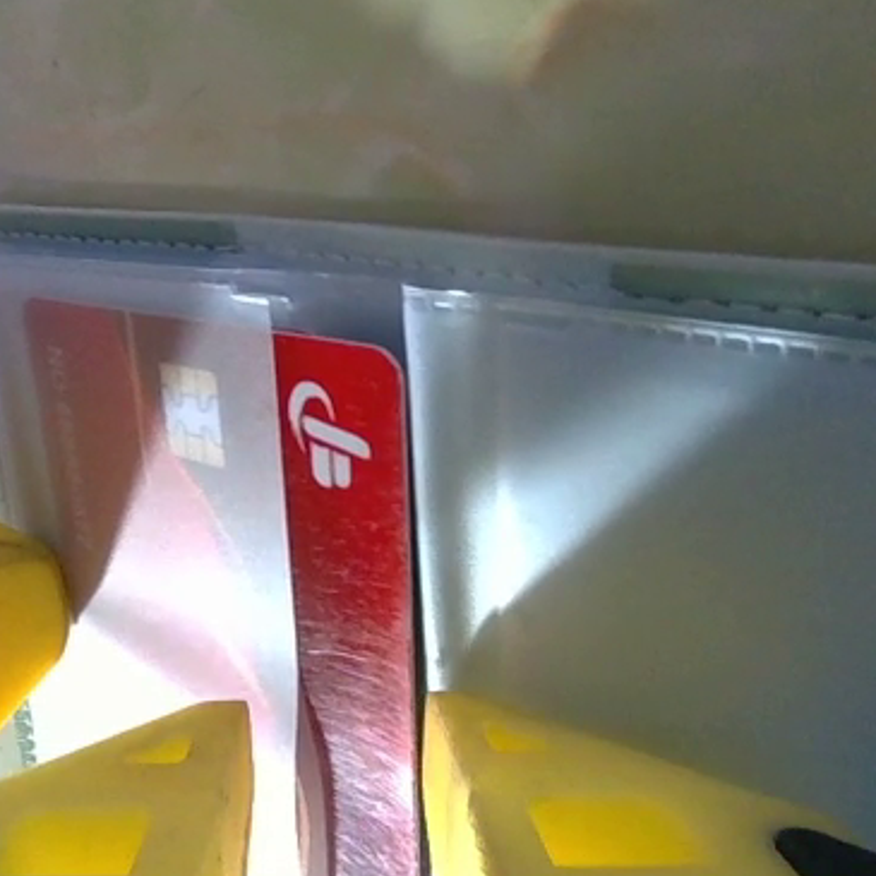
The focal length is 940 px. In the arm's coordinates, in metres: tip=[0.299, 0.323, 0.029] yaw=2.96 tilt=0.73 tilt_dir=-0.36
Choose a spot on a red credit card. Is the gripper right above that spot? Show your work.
Red credit card: pixel (349, 522)
Where the gripper would land: (377, 710)
Error right in the image ~ -0.003 m
Error up in the image ~ 0.021 m
Image right, in the arm's axes = (cos(yaw), sin(yaw)) = (cos(2.96), sin(2.96)) = (-0.984, 0.181)
Image up, in the arm's axes = (-sin(yaw), cos(yaw)) = (-0.181, -0.984)
Move = error right * image right + error up * image up = -0.003 * (-0.984, 0.181) + 0.021 * (-0.181, -0.984) = (-0.001, -0.021) m
Goal = tip + move = (0.299, 0.323) + (-0.001, -0.021) = (0.298, 0.302) m
Distance to move = sqrt((-0.001)**2 + (-0.021)**2) = 0.021 m
Lined up (within 0.02 m)? 0.021 >= 0.02, so no
